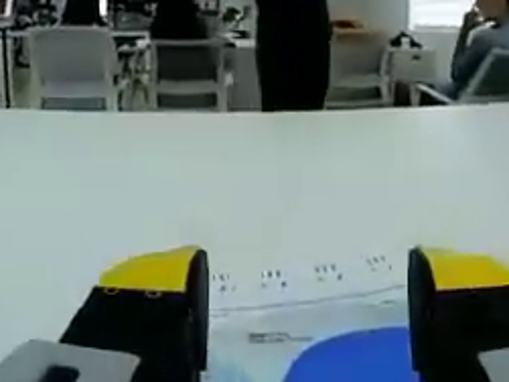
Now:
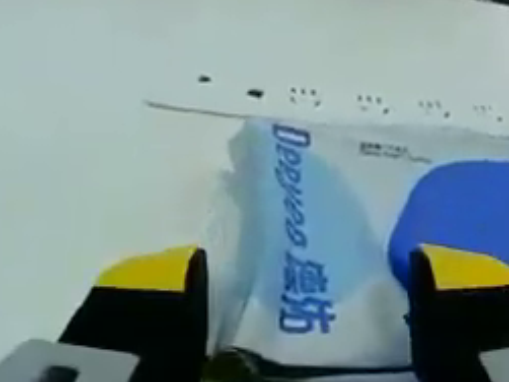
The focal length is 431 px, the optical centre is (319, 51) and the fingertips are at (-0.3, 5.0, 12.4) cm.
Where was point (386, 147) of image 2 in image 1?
[270, 335]
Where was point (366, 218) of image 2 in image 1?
out of view
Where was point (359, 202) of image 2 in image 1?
[249, 379]
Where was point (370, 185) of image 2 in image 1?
[257, 367]
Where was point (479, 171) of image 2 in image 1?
[346, 344]
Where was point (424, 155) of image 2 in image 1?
[304, 334]
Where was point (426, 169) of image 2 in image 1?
[301, 350]
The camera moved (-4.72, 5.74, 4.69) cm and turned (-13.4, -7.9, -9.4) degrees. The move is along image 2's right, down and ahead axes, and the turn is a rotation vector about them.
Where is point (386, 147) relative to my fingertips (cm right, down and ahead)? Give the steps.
Same point in image 1: (270, 335)
Lens distortion: too large to triangulate
Depth by eye ≈ 18.9 cm
Right of the camera = (x - centre x) × depth / focal length = (386 - 319) × 18.9 / 431 = 2.9 cm
Down from the camera = (y - centre y) × depth / focal length = (147 - 51) × 18.9 / 431 = 4.2 cm
From the fingertips = (right, down, depth) - fingertips = (2.9, 4.2, 18.9) - (-0.3, 5.0, 12.4) = (3.2, -0.8, 6.5) cm
Between the fingers? no
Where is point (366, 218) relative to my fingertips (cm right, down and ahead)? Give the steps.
Same point in image 1: out of view, so can't triangulate
Depth by eye ≈ 14.7 cm
Right of the camera ≈ 1.7 cm
Down from the camera ≈ 6.0 cm
From the fingertips = (right, down, depth) - fingertips = (1.7, 6.0, 14.7) - (-0.3, 5.0, 12.4) = (2.0, 1.0, 2.3) cm
Between the fingers? no
